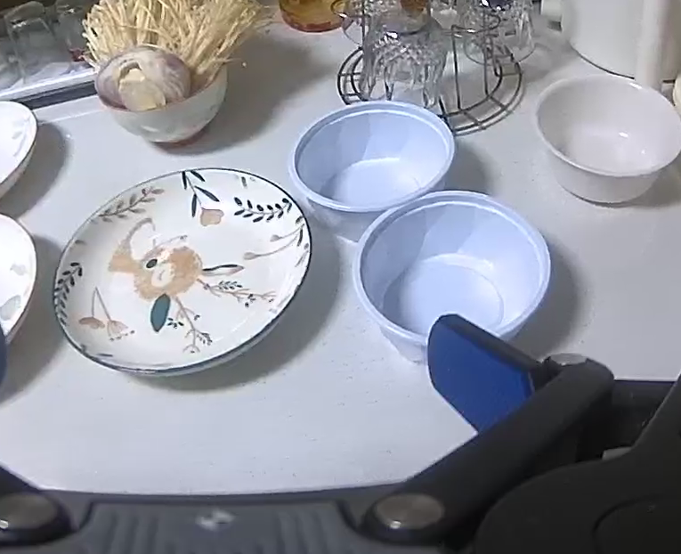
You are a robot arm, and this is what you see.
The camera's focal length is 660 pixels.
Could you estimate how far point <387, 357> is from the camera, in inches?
~16.0 inches
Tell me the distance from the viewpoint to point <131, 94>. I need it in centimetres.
~49.5 centimetres
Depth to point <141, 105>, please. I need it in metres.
~0.499 metres
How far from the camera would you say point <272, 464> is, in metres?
~0.368 metres
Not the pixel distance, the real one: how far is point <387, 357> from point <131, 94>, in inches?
~11.5 inches
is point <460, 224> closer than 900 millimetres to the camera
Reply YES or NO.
YES
